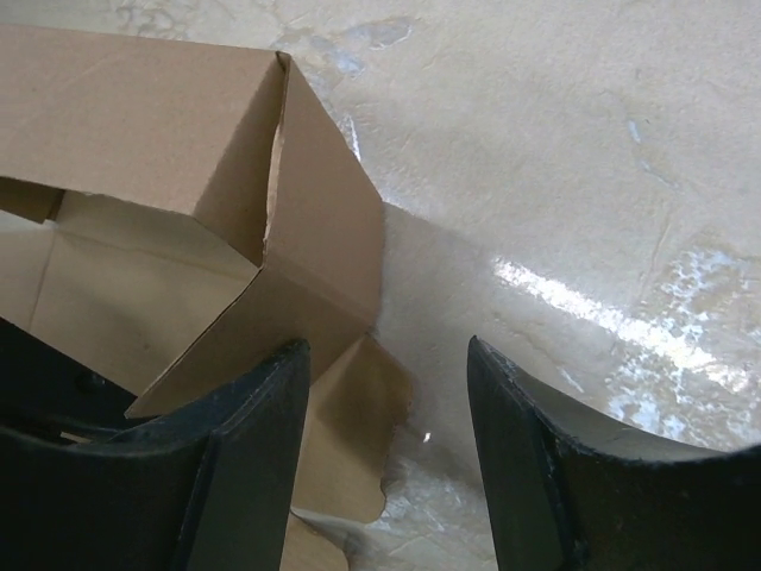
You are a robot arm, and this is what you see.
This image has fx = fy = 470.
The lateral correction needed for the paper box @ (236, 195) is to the left.
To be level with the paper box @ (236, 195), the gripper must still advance 0.7 cm.
